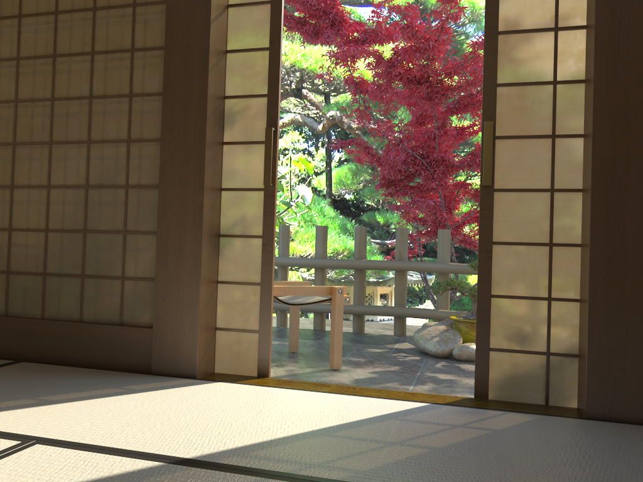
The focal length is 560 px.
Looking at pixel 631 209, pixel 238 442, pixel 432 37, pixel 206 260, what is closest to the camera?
pixel 238 442

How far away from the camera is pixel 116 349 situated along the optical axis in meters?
2.97

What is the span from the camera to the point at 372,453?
181 centimetres

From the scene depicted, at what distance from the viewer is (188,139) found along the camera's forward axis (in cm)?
284

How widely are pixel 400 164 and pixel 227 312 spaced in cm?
332

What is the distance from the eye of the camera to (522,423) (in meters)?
2.19

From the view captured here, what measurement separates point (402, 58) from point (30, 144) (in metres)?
3.26

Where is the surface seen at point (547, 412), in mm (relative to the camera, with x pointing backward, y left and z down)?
(-2403, -974, 741)

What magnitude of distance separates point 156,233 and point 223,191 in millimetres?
423

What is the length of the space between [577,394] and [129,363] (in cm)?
221

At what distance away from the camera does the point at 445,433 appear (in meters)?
2.03

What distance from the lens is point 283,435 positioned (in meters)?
1.95

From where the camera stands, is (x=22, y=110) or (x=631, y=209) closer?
(x=631, y=209)

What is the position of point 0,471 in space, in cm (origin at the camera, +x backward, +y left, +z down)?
(-157, 90, 65)

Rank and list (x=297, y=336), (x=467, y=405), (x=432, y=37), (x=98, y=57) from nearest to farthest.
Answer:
(x=467, y=405), (x=98, y=57), (x=297, y=336), (x=432, y=37)

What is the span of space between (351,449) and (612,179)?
60.4 inches

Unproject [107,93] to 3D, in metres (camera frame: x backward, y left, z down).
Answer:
(-3.09, 1.19, -0.82)

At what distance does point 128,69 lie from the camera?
3055 millimetres

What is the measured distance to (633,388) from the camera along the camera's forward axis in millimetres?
2270

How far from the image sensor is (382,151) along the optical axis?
8.91m

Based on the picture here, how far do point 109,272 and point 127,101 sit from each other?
944 millimetres

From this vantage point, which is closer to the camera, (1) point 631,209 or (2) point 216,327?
(1) point 631,209

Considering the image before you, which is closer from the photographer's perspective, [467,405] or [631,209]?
[631,209]
